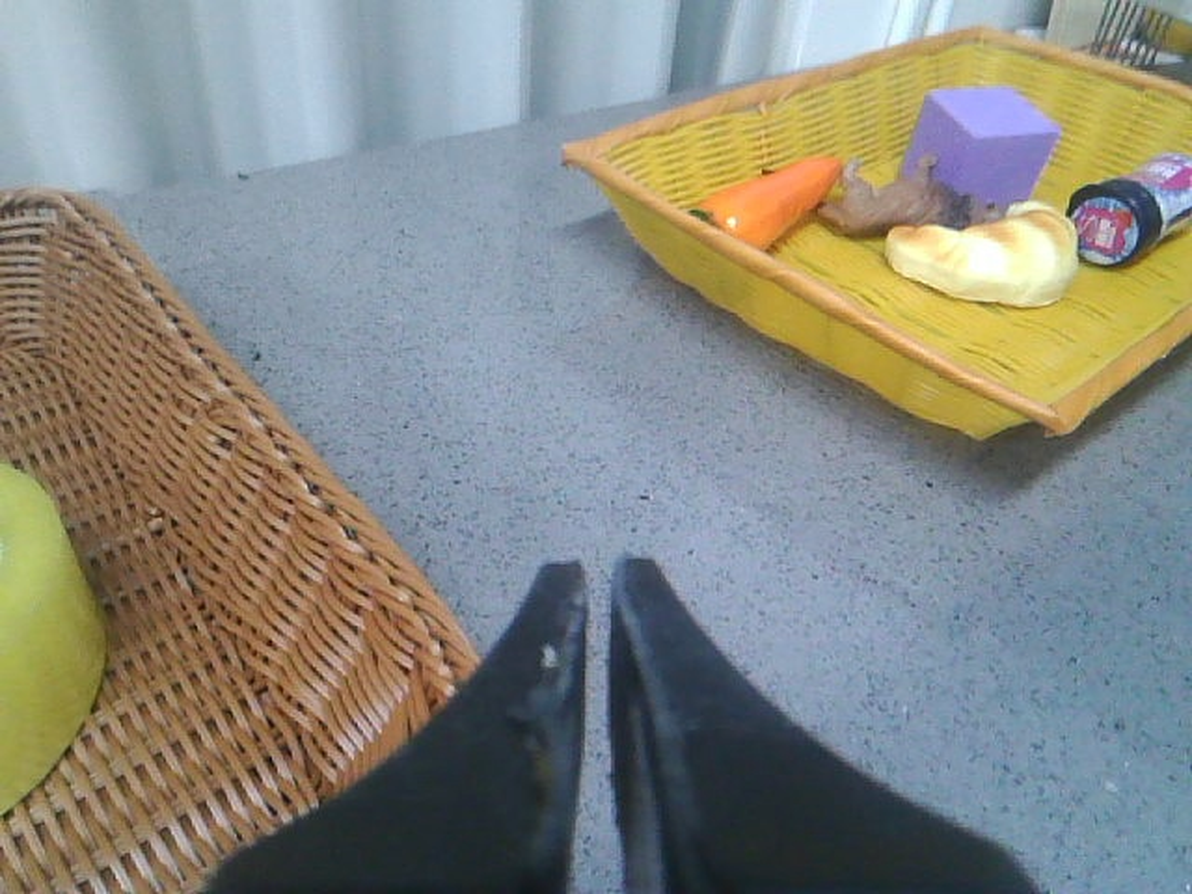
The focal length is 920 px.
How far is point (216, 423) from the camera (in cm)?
30.0
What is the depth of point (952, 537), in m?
0.372
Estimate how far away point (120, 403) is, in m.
0.341
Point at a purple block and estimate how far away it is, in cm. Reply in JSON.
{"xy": [991, 138], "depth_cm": 53.2}
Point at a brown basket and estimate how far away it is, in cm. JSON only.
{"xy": [284, 647], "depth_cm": 27.1}
